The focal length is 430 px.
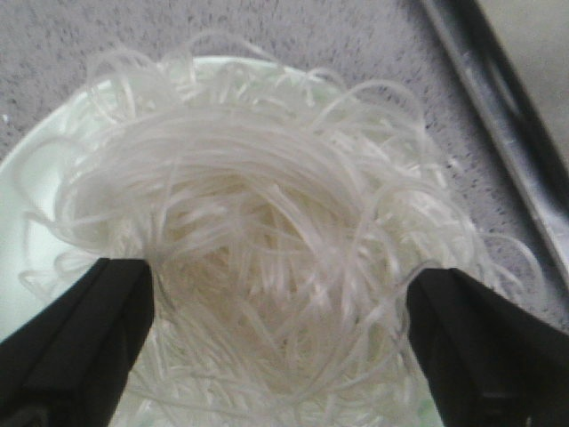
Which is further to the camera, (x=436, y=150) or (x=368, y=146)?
(x=436, y=150)

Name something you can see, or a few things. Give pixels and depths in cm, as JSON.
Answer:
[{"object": "plate", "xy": [27, 187], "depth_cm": 17.1}, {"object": "vermicelli", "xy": [268, 241], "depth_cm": 12.6}]

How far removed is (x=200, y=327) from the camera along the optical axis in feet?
0.41

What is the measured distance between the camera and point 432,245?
150 mm

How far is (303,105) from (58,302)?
107 mm

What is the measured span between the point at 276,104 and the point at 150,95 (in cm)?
4.9

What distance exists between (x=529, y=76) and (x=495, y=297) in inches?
4.75

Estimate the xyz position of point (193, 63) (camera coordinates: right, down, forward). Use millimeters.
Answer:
(-36, -51, 171)

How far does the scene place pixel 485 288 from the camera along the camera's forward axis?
9.5 centimetres

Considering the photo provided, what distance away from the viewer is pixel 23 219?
168mm

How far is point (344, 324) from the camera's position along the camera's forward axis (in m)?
0.12

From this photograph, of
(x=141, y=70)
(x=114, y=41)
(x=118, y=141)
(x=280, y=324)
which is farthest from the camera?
(x=114, y=41)

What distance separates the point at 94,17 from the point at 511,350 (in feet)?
0.69

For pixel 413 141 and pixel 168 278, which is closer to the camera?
pixel 168 278

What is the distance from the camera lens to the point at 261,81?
167 mm

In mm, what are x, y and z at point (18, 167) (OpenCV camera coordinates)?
(-104, -10, 172)

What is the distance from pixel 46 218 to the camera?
165 mm

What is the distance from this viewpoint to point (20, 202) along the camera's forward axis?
0.17 metres
